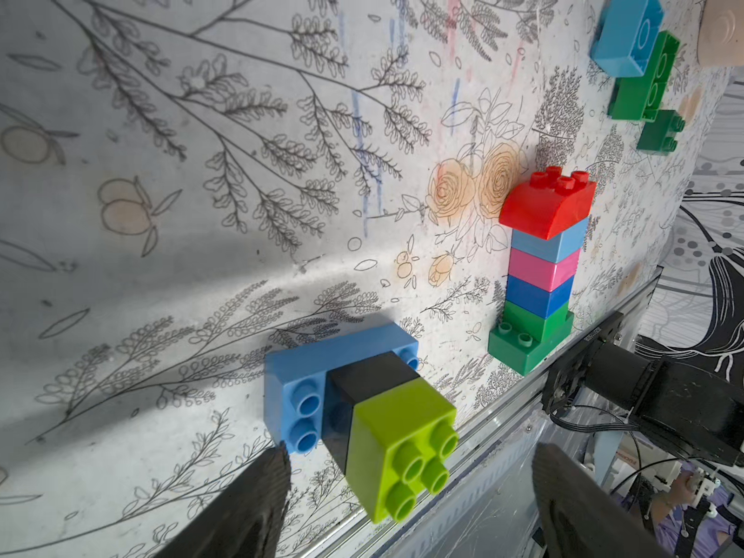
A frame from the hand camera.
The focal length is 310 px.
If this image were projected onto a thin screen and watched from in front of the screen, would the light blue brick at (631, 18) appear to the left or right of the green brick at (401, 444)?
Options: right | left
right
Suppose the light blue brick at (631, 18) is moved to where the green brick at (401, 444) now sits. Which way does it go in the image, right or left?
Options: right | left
left
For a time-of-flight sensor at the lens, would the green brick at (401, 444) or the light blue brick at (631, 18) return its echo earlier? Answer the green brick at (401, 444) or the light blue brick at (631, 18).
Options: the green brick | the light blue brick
the green brick
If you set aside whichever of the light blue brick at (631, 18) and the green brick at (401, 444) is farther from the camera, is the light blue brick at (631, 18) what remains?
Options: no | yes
no
